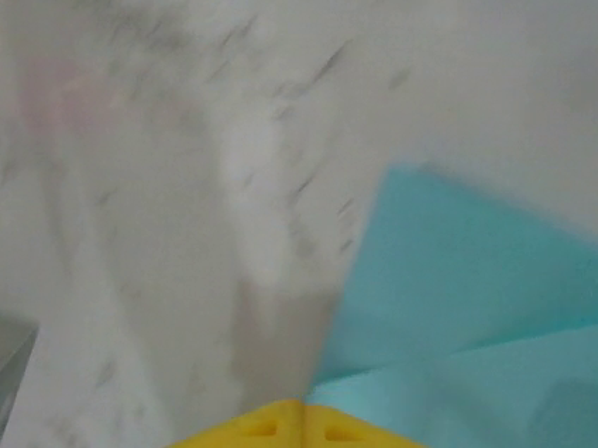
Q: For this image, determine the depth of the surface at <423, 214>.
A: 13.3 centimeters
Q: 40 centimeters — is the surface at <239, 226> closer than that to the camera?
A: Yep
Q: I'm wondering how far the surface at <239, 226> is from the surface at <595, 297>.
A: 10.3 centimeters
